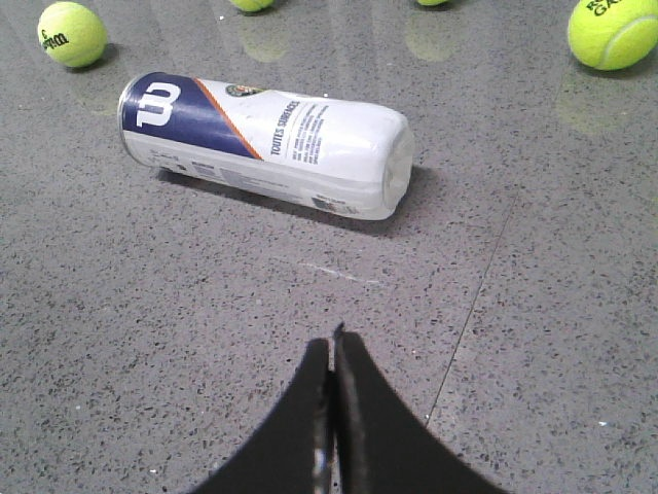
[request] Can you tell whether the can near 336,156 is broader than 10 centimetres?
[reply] No.
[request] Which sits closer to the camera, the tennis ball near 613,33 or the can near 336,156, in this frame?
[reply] The can.
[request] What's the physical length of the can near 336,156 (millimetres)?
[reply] Roughly 214 millimetres.
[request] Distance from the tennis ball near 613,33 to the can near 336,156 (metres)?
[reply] Roughly 0.250 metres.
